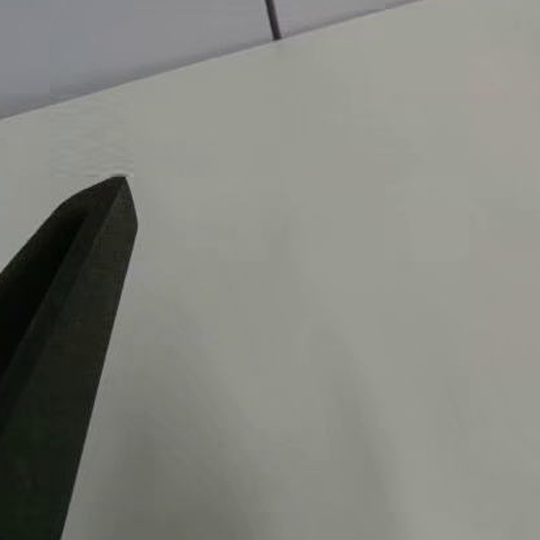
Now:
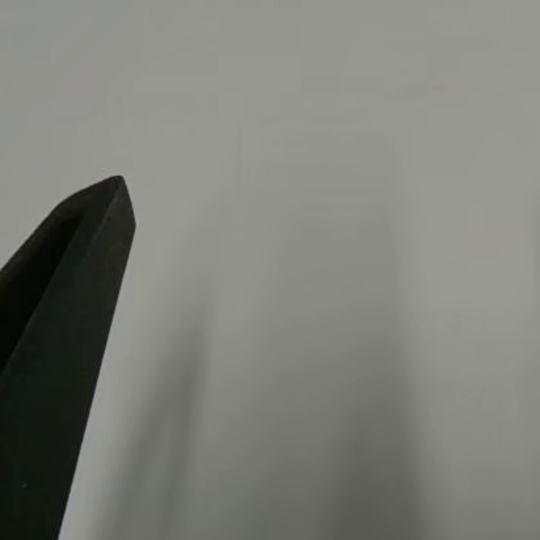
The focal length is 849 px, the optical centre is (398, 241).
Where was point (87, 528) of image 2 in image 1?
out of view
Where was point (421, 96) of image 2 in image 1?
[261, 481]
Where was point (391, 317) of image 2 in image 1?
out of view
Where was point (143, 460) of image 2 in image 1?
out of view
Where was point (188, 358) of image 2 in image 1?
out of view
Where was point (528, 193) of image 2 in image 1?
out of view
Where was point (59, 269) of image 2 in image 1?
on the gripper
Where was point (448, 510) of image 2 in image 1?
out of view
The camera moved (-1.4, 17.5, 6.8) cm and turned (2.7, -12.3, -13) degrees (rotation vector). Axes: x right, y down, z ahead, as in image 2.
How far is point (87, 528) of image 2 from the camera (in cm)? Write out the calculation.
Match in image 1: out of view, so can't triangulate
Depth: about 19.8 cm
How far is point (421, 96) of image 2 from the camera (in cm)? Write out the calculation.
Match in image 1: (261, 481)
Lens distortion: small
Corrected for the turn = (261, 481) rotated by (-2.7, 12.3, 13) degrees = (388, 503)
Shift in y = 503 - 96 = 407 px
Pixels from centre = 503 - 241 = 262 px
Depth = (focal length * move down - pixels from centre * move ahead) / shift = (849 * 17.5 - 262 * 6.8) / 407 = (14857.5 - 1781.6) / 407 = 13075.9 / 407 = 32.1 cm
